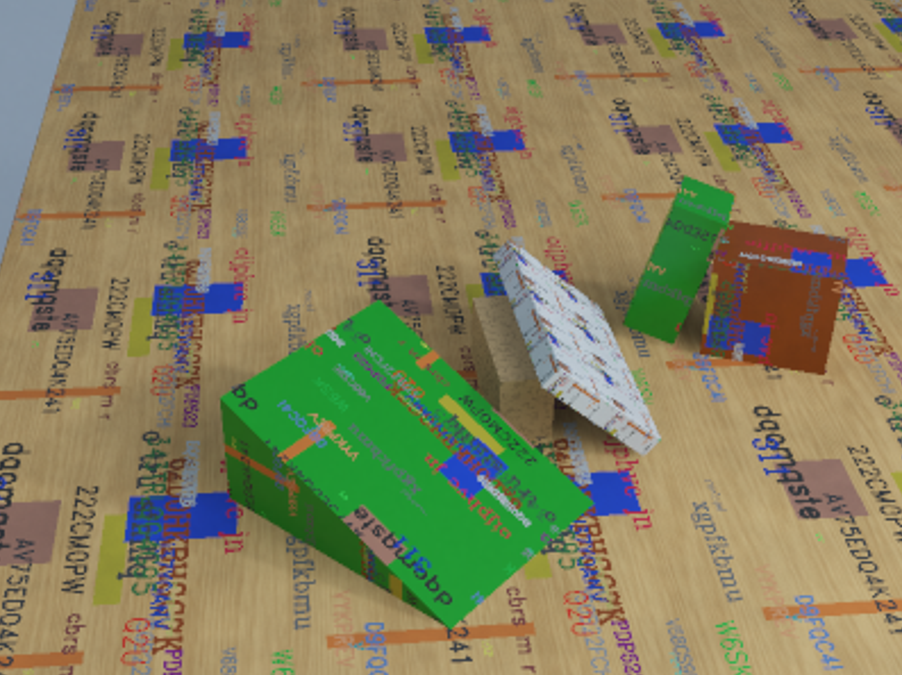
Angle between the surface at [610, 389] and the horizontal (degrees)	41 deg
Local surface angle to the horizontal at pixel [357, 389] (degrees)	24 deg
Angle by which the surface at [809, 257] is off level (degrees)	0 deg
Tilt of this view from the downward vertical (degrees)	56 deg
